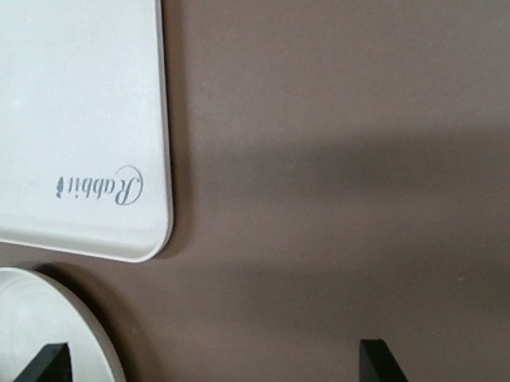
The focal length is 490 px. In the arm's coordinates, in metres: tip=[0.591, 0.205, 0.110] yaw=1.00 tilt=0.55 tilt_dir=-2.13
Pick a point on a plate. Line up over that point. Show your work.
Plate: pixel (15, 312)
Going straight down, the gripper lands at: (338, 259)
Error right in the picture: about -0.281 m
Error up in the picture: about -0.086 m
Picture right, in the arm's axes = (cos(yaw), sin(yaw)) = (cos(1.00), sin(1.00)) = (0.540, 0.841)
Picture up, in the arm's axes = (-sin(yaw), cos(yaw)) = (-0.841, 0.540)
Move = error right * picture right + error up * picture up = -0.281 * (0.540, 0.841) + (-0.086) * (-0.841, 0.540) = (-0.079, -0.283) m
New position = tip + move = (0.591, 0.205) + (-0.079, -0.283) = (0.512, -0.078) m
Distance to move = sqrt((-0.079)^2 + (-0.283)^2) = 0.294 m
Already lined up (within 0.02 m)? 0.294 >= 0.02, so no
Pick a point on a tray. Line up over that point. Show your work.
Tray: pixel (30, 49)
Going straight down, the gripper lands at: (338, 259)
Error right in the picture: about -0.238 m
Error up in the picture: about 0.128 m
Picture right, in the arm's axes = (cos(yaw), sin(yaw)) = (cos(1.00), sin(1.00)) = (0.540, 0.841)
Picture up, in the arm's axes = (-sin(yaw), cos(yaw)) = (-0.841, 0.540)
Move = error right * picture right + error up * picture up = -0.238 * (0.540, 0.841) + 0.128 * (-0.841, 0.540) = (-0.236, -0.131) m
New position = tip + move = (0.591, 0.205) + (-0.236, -0.131) = (0.355, 0.074) m
Distance to move = sqrt((-0.236)^2 + (-0.131)^2) = 0.270 m
Already lined up (within 0.02 m)? 0.270 >= 0.02, so no
